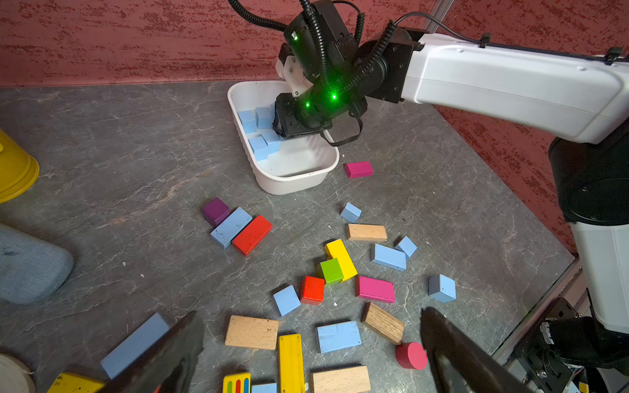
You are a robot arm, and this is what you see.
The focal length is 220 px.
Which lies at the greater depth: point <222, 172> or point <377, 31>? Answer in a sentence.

It's point <377, 31>.

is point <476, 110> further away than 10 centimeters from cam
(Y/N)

Y.

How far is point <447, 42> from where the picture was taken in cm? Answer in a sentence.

It's roughly 22.6 centimeters from the lens.

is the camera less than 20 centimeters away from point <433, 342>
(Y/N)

Y.

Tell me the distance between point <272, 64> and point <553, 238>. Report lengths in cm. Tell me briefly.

Best guess: 83.6 centimeters.

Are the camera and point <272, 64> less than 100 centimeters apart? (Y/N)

Y.

